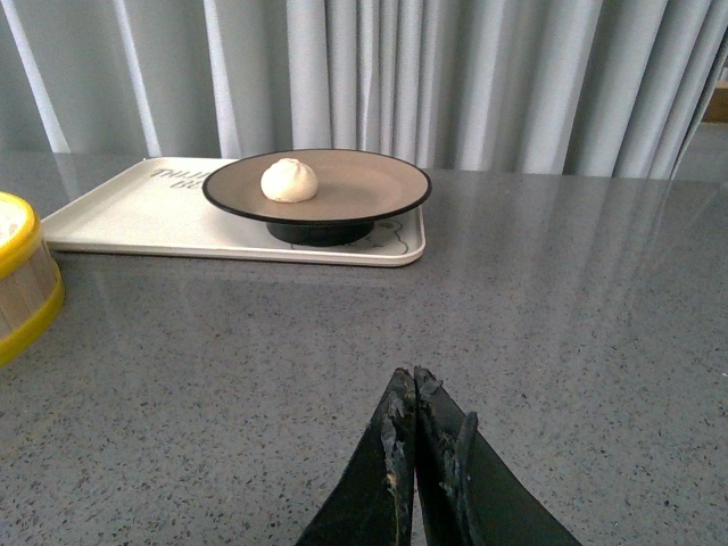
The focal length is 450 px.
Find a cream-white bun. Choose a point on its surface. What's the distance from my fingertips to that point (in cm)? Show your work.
Where the fingertips would meet: at (399, 380), depth ≈ 10.0 cm
Cream-white bun: at (289, 181), depth ≈ 45.8 cm
Forward = object depth - fingertip depth = 45.8 - 10.0 = 35.8 cm
Right of the fingertips ≈ -8.4 cm
Down from the fingertips ≈ -12.1 cm
Straight-line distance = sqrt(forward^2 + right^2 + down^2) = sqrt(35.8^2 + (-8.4)^2 + (-12.1)^2) = 38.7 cm
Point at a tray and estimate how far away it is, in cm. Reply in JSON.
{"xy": [152, 209], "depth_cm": 51.5}
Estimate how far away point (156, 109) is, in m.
0.66
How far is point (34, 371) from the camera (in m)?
0.29
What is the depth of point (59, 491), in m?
0.21
